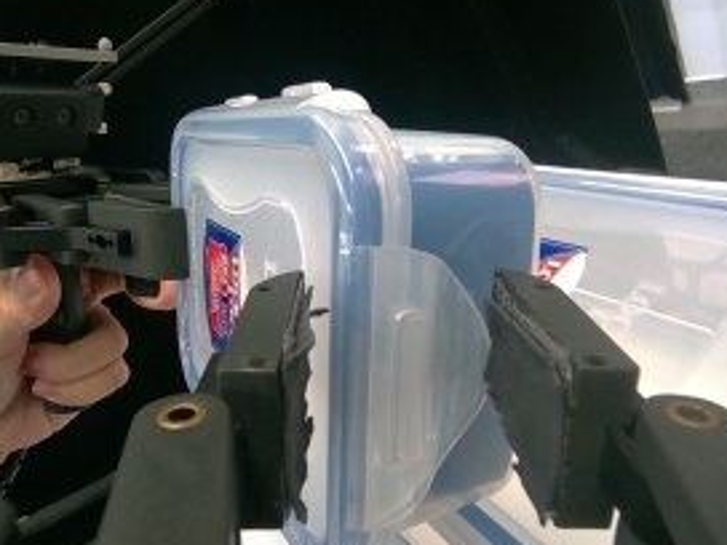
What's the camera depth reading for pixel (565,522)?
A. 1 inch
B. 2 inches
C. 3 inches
C. 3 inches
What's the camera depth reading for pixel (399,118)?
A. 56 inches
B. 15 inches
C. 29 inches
A. 56 inches
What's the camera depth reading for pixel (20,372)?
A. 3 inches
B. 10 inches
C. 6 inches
B. 10 inches
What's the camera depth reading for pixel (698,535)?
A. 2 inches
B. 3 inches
A. 2 inches
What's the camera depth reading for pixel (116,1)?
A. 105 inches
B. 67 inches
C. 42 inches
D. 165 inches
C. 42 inches
